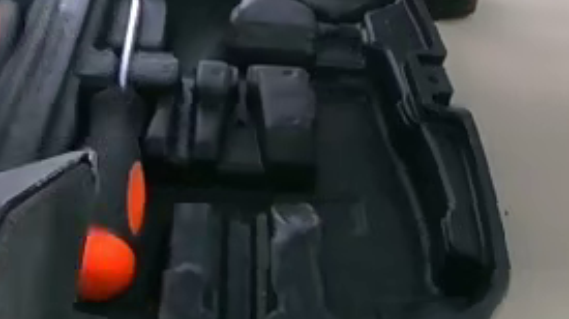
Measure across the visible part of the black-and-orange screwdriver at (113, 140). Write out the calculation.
Actual span ~ 1.6 cm
Edge pixels: (87, 139), (139, 142)
Span in the image = sqrt((139 - 87)**2 + (142 - 139)**2) = 52 px
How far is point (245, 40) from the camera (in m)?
0.322
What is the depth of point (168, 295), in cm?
20.9
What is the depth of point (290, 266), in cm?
22.1
